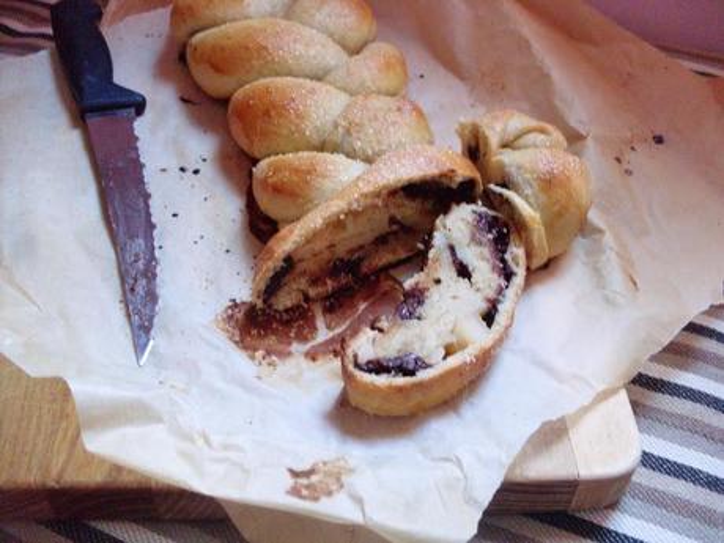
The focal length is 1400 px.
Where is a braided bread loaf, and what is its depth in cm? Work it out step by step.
Pixel: (288, 57)
Edge pixels: (186, 51), (406, 70)
Apparent size = √((406 − 186)² + (70 − 51)²) = 221 px
Real size ≈ 10.8 cm
Depth = focal length × real size / apparent size = 1400 × 10.8 / 221 = 68.4 cm
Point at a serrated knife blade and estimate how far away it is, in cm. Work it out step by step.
Pixel: (126, 219)
Edge pixels: (110, 112), (142, 364)
Apparent size = √((142 − 110)² + (364 − 112)²) = 254 px
Real size ≈ 11.6 cm
Depth = focal length × real size / apparent size = 1400 × 11.6 / 254 = 63.9 cm
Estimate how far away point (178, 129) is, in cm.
69.7
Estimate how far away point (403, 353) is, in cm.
57.2
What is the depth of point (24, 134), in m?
0.677
